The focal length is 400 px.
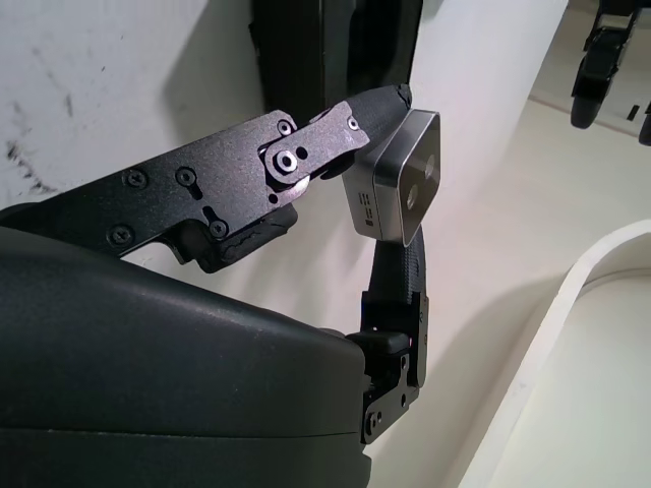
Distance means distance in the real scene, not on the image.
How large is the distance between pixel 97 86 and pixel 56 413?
0.128m

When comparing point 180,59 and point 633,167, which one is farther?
point 633,167

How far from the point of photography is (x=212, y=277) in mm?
248

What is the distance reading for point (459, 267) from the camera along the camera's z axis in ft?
3.298

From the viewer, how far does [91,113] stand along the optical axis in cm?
14.0

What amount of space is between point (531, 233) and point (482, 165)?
14.88 inches

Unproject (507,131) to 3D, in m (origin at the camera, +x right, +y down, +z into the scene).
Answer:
(0.344, -0.225, 0.788)

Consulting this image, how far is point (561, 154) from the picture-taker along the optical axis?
118.6 centimetres

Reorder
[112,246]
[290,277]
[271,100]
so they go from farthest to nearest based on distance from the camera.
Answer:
1. [290,277]
2. [271,100]
3. [112,246]

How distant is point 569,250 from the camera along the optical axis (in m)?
1.021

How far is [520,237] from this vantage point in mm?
1043

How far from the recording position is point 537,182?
1.131 metres

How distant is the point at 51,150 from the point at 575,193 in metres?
1.240

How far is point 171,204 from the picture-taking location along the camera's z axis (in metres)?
0.076

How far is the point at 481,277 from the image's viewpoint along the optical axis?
0.997 metres

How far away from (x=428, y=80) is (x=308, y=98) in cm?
22.5

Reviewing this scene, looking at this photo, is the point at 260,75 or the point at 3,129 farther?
the point at 260,75

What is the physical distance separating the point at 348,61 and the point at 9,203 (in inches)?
5.62

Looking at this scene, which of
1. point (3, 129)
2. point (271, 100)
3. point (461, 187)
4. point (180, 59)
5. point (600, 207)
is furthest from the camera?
point (600, 207)

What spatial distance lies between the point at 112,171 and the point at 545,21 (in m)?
0.670

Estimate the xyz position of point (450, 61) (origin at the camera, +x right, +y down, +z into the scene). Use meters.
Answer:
(0.112, -0.177, 0.382)

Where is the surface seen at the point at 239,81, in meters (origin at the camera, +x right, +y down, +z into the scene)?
(-0.044, -0.077, 0.187)

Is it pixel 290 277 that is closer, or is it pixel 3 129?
pixel 3 129
